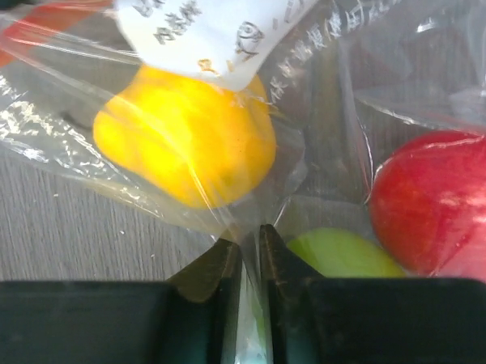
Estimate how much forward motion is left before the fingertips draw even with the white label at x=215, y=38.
32 millimeters
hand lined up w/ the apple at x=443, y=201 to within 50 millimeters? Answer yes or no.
no
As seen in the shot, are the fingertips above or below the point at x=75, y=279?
above
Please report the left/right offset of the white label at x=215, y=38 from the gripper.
left 12 millimeters
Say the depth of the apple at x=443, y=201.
140 millimeters
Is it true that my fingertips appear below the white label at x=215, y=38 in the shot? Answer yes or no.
yes
